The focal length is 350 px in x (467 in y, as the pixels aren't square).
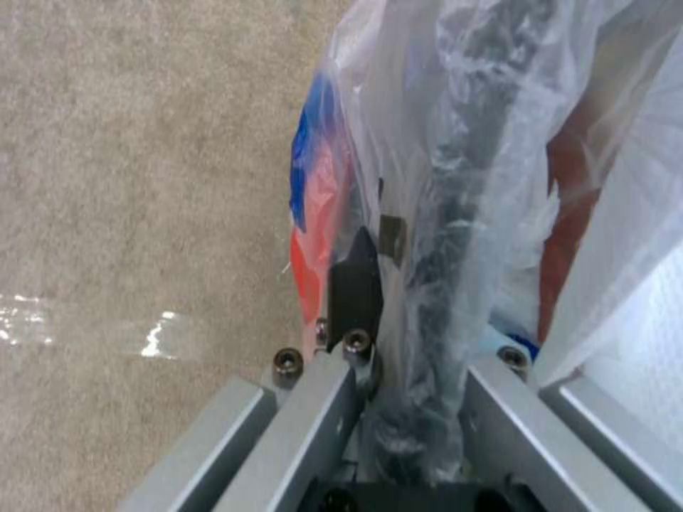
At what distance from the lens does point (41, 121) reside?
0.459 meters

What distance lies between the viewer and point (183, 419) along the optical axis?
16.31 inches

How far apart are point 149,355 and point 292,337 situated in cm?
17.5

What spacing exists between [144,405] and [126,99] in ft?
1.033

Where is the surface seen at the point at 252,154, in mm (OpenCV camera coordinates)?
(-126, -109, 498)

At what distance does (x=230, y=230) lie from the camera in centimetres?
47.1

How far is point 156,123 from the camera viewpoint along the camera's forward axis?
485 millimetres

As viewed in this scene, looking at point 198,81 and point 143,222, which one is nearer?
point 143,222

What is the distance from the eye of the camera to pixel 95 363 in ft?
1.352

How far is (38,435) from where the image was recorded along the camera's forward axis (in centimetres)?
38.8

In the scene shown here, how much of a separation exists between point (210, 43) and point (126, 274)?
283 millimetres

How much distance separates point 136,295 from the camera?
43.5 centimetres

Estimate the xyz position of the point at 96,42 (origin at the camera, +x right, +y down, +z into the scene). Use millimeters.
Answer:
(-351, -230, 493)

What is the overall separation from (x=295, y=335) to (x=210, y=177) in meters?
0.203

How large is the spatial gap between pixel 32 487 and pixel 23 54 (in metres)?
0.420

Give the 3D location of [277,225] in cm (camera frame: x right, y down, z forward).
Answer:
(-8.8, -3.2, 48.2)

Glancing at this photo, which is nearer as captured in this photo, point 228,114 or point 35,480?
point 35,480

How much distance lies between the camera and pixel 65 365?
16.00 inches

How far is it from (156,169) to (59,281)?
0.156m

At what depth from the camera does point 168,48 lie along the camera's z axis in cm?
50.9

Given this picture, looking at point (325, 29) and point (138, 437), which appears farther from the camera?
point (325, 29)
